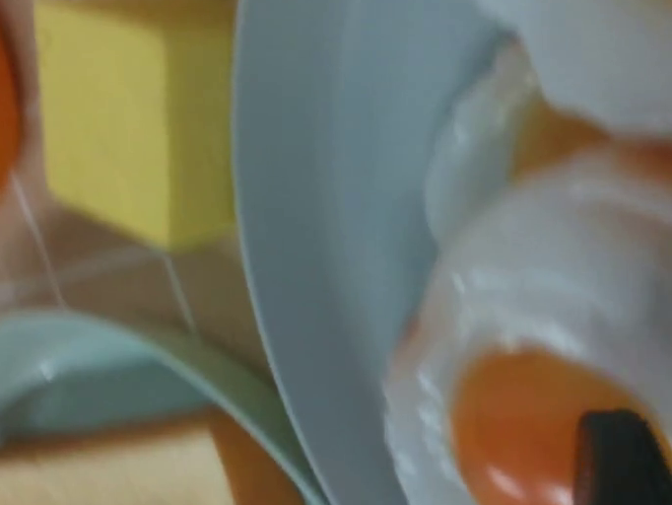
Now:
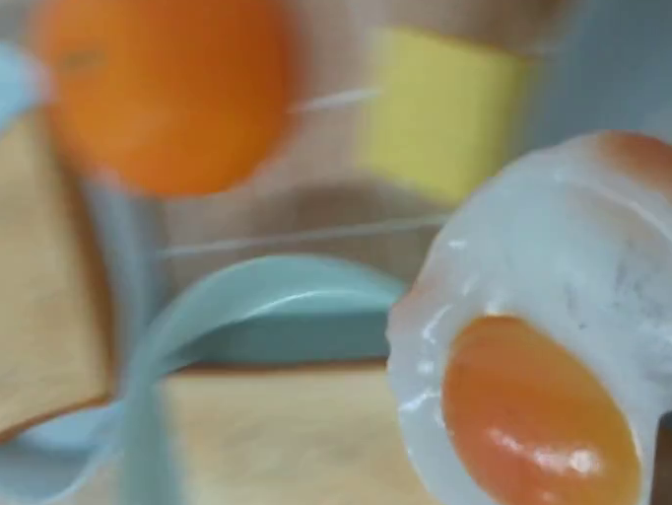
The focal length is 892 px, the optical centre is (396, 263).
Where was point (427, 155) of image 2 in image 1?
[107, 178]
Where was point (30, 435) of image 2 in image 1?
out of view
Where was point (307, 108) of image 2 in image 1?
[36, 119]
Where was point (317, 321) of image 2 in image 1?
[109, 377]
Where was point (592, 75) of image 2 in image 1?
[286, 31]
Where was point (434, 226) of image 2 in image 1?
[198, 247]
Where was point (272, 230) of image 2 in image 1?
[41, 273]
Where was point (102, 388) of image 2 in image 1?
out of view
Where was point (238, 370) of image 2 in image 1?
[29, 453]
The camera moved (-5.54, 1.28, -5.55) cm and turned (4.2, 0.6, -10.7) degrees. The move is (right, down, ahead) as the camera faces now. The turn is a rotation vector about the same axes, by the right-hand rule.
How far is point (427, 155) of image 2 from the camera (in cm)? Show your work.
Match in image 1: (107, 178)
Lens distortion: small
With the camera's turn undone = (107, 178) rotated by (-4.2, -0.6, 10.7) degrees = (113, 190)
Disparity in x = 113 - 427 = -314 px
Pixels from centre = 113 - 396 = -283 px
Depth = (focal length * move right - pixels from centre * move ahead) / disparity = (892 * (-5.54) - (-283) * (-5.55)) / (-314) = (-4941.68 - 1570.65) / (-314) = -6512.33 / (-314) = 20.7 cm
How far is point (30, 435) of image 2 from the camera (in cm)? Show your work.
Match in image 1: out of view, so can't triangulate
Estimated depth ≈ 38.4 cm
